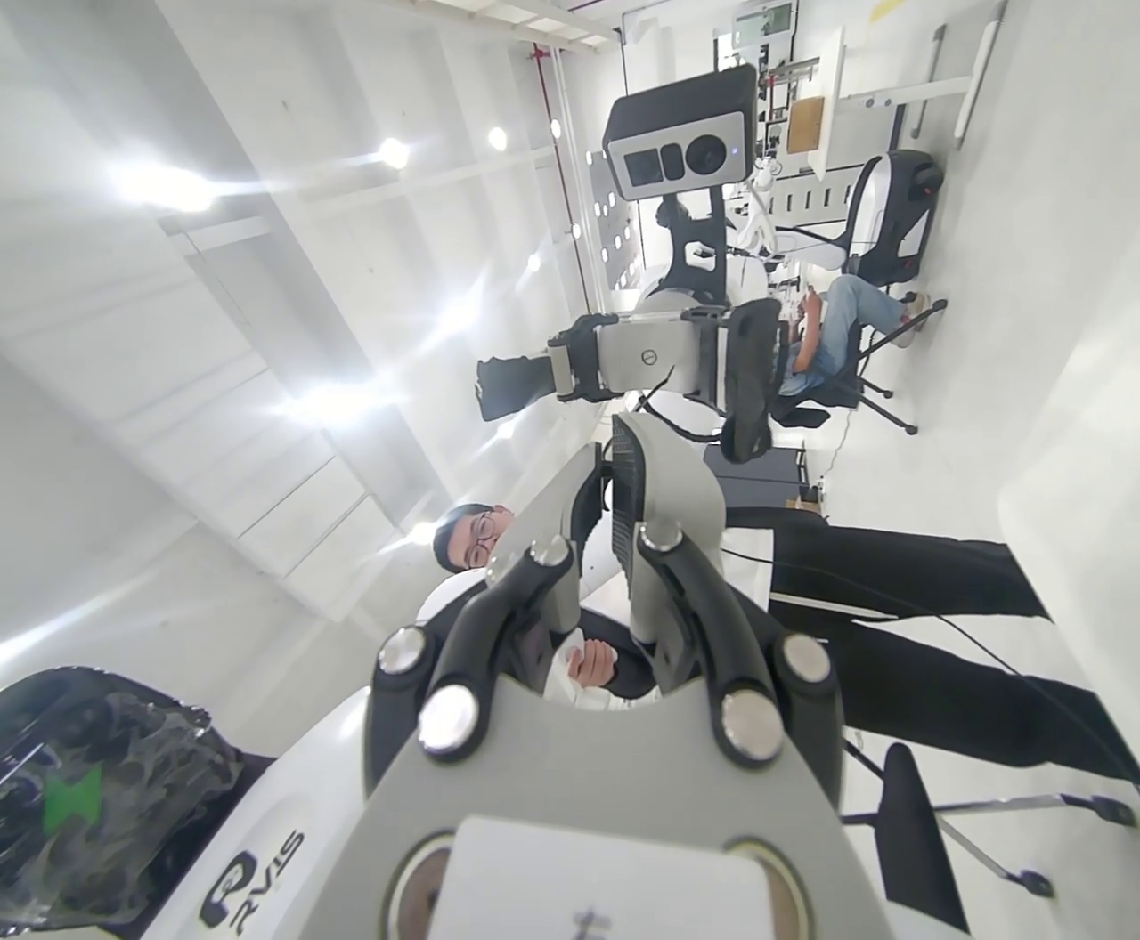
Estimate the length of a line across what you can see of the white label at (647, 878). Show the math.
Actual span ≈ 3.5 cm
Edges: (444, 878), (766, 878)
Apparent span = 766 - 444 = 322 px
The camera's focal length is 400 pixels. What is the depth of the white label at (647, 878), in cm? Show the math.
Distance from the camera = focal length * actual span / apparent span = 400 * 3.5 / 322 = 4.3 cm
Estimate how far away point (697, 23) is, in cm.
491.9
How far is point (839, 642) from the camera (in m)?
0.70
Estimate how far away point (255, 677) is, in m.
2.72
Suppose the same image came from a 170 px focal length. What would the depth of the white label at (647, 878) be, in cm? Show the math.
Distance from the camera = focal length * actual span / apparent span = 170 * 3.5 / 322 = 1.8 cm
